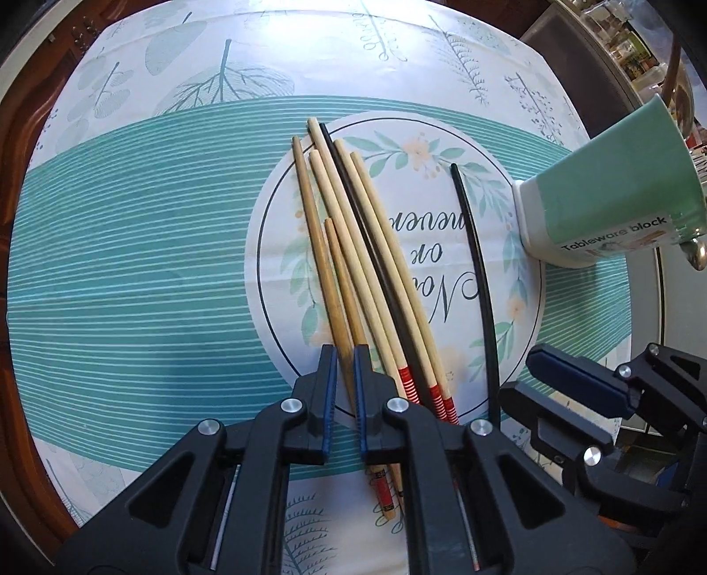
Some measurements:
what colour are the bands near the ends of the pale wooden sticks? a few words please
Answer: red and white
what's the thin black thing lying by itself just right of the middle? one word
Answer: chopstick
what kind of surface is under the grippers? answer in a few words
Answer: a table with a patterned tablecloth
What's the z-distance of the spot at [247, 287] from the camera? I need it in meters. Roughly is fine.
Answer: 0.13
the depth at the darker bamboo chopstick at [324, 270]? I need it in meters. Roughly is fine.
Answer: 0.13
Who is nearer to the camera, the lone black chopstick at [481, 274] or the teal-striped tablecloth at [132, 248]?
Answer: teal-striped tablecloth
